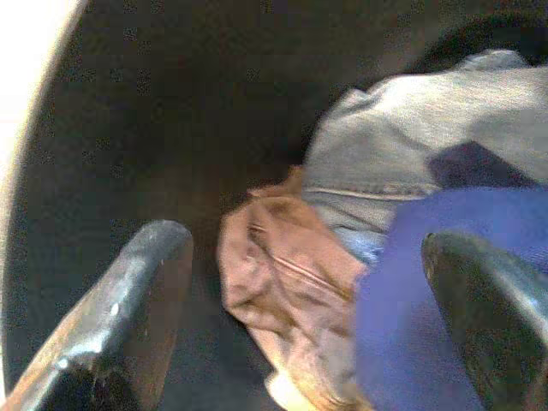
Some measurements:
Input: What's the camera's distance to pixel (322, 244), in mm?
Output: around 233mm
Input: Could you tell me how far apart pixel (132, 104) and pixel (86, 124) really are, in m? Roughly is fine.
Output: around 0.02m
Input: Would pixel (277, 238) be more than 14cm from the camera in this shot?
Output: yes
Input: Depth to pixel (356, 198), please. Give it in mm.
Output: around 255mm
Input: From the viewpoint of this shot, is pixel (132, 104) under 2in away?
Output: no
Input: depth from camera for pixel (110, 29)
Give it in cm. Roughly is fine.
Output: around 13cm
